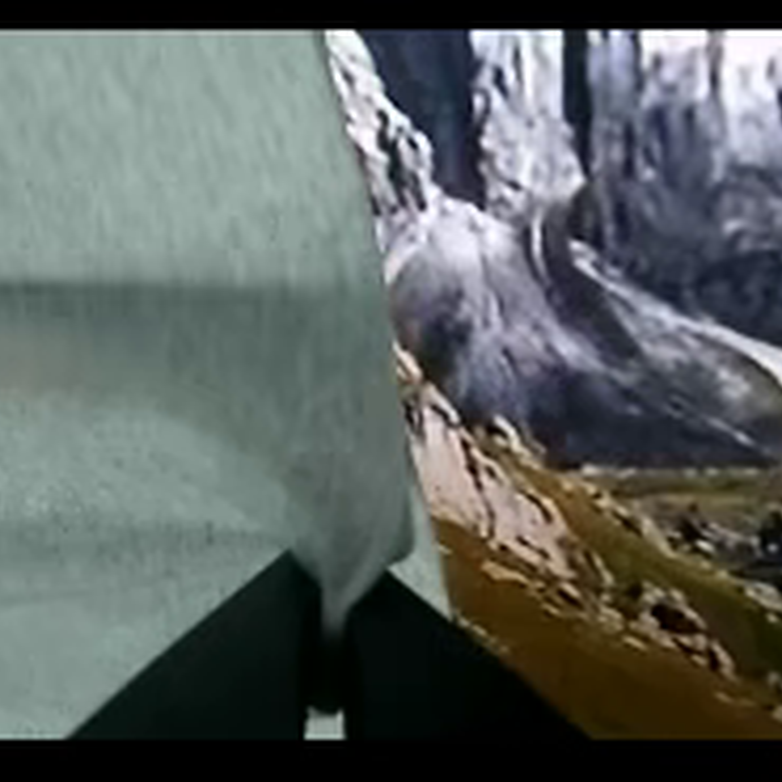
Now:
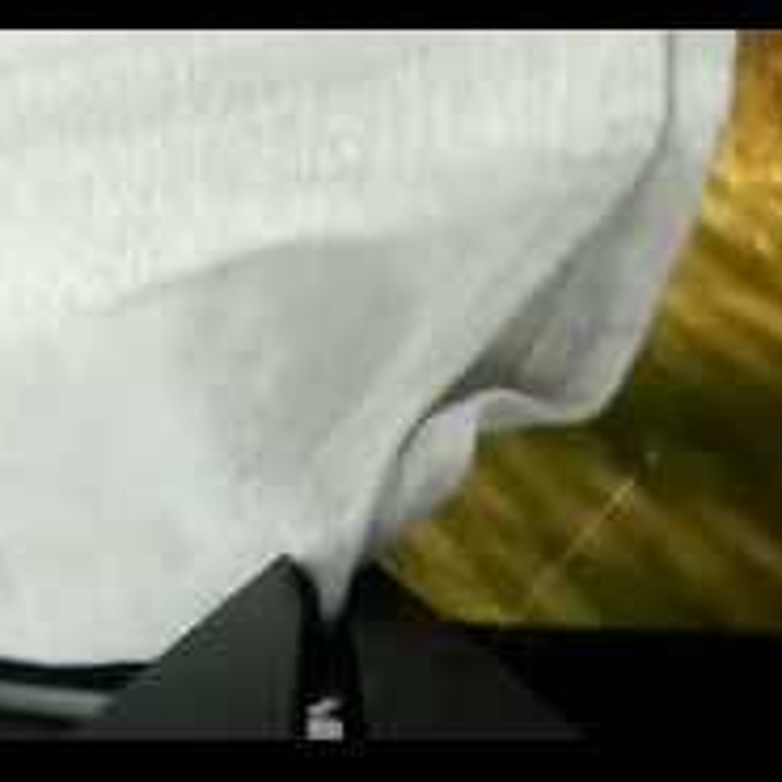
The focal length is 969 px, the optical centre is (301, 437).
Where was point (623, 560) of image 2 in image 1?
out of view
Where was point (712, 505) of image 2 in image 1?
out of view
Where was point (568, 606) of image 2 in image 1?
out of view
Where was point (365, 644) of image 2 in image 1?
on the gripper
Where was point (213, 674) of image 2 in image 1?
on the gripper
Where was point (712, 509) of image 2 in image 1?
out of view
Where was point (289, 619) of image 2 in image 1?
on the gripper
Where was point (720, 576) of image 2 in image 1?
out of view
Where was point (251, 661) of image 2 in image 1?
on the gripper
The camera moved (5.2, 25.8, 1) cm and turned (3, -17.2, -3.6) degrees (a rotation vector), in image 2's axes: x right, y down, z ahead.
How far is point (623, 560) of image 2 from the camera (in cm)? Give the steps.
Match in image 1: out of view, so can't triangulate
Depth ≈ 27.0 cm
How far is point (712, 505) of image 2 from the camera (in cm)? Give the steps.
Match in image 1: out of view, so can't triangulate
Depth ≈ 25.2 cm
